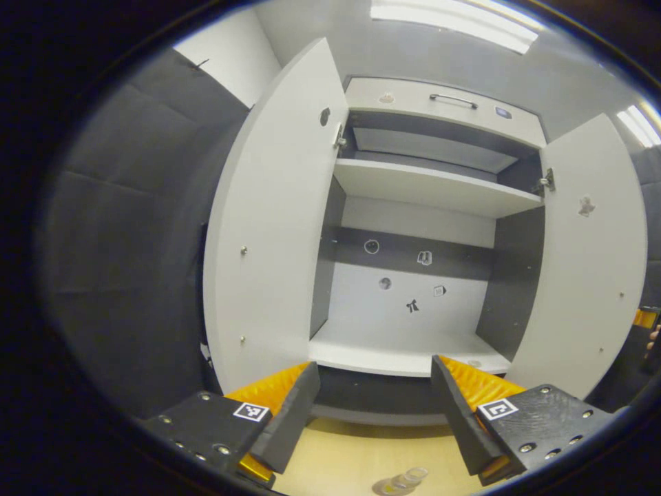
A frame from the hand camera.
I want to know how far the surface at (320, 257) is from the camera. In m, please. 0.512 meters
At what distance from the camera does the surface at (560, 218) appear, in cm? 24.8 centimeters
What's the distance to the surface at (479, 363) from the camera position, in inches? 14.3 inches
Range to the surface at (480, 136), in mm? 374 millimeters
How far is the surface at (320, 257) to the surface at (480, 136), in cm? 51.8 centimeters
